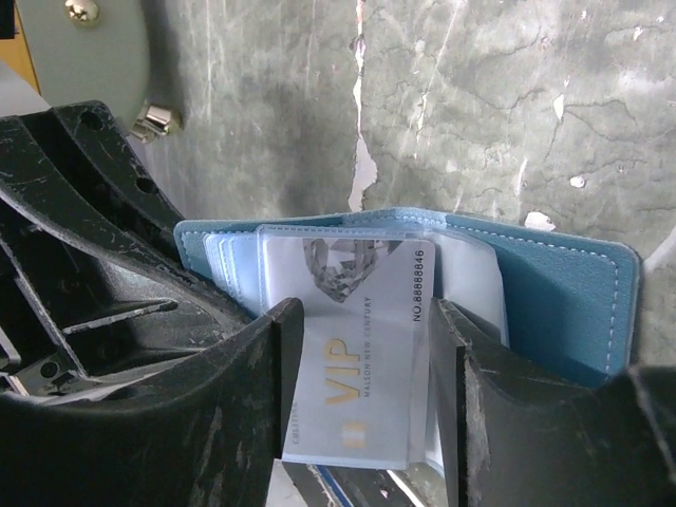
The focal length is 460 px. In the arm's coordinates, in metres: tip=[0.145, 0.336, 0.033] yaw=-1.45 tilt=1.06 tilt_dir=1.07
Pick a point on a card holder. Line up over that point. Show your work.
Card holder: at (561, 285)
Where the gripper would land: (365, 308)
Error right in the image: about 0.054 m
Error up in the image: about 0.021 m
Image right, in the arm's axes = (cos(yaw), sin(yaw)) = (cos(-1.45), sin(-1.45)) = (0.121, -0.993)
Image up, in the arm's axes = (-sin(yaw), cos(yaw)) = (0.993, 0.121)
Move = error right * image right + error up * image up = 0.054 * (0.121, -0.993) + 0.021 * (0.993, 0.121) = (0.027, -0.051) m
New position = tip + move = (0.145, 0.336) + (0.027, -0.051) = (0.172, 0.285) m
Distance to move = sqrt(0.027^2 + (-0.051)^2) = 0.058 m
Lined up before the move (within 0.02 m)? 0.058 >= 0.02, so no
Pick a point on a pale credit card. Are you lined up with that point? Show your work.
Pale credit card: at (371, 280)
Where the gripper would land: (365, 308)
Error right in the image: about 0.003 m
Error up in the image: about 0.011 m
Image right, in the arm's axes = (cos(yaw), sin(yaw)) = (cos(-1.45), sin(-1.45)) = (0.121, -0.993)
Image up, in the arm's axes = (-sin(yaw), cos(yaw)) = (0.993, 0.121)
Move = error right * image right + error up * image up = 0.003 * (0.121, -0.993) + 0.011 * (0.993, 0.121) = (0.011, -0.002) m
New position = tip + move = (0.145, 0.336) + (0.011, -0.002) = (0.156, 0.334) m
Distance to move = sqrt(0.011^2 + (-0.002)^2) = 0.011 m
Lined up (within 0.02 m)? 0.011 < 0.02, so yes
